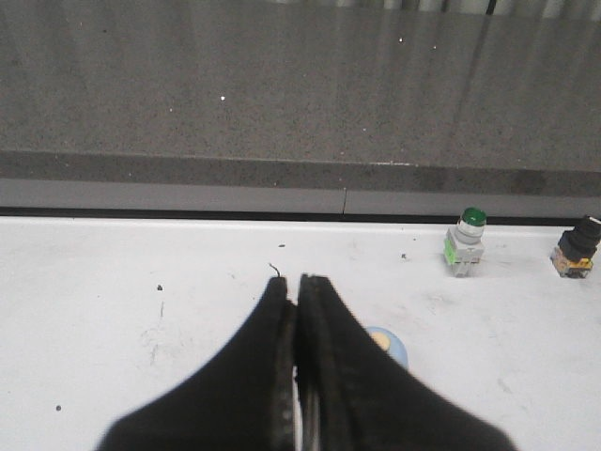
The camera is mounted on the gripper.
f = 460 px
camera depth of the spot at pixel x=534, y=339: 46.1 cm
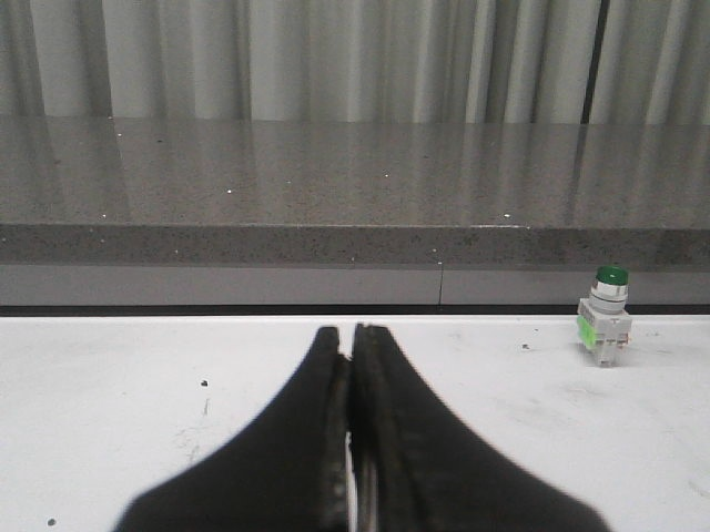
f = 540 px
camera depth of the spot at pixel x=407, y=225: 50.6 cm
